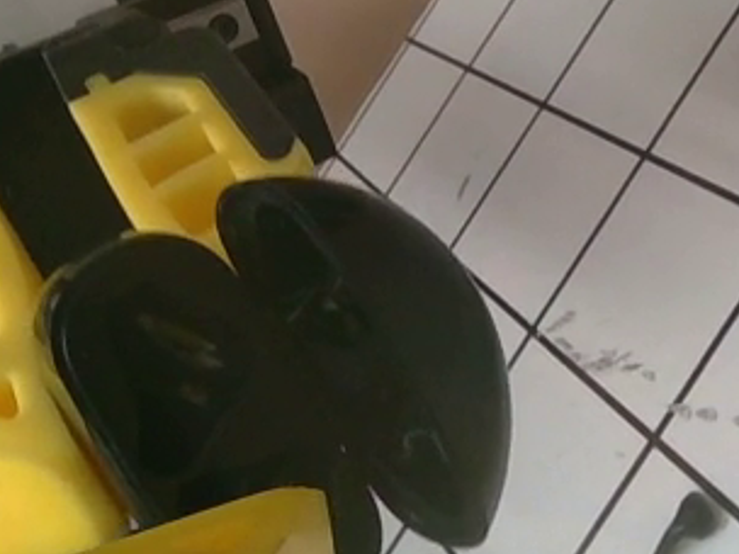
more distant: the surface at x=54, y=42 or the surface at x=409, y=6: surface at x=409, y=6
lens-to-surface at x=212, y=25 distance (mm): 186
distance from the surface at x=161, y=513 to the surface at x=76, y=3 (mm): 112
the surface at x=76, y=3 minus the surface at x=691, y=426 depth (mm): -178
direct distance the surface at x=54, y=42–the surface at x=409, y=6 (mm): 592
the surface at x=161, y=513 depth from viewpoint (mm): 108
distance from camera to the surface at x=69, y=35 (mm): 169
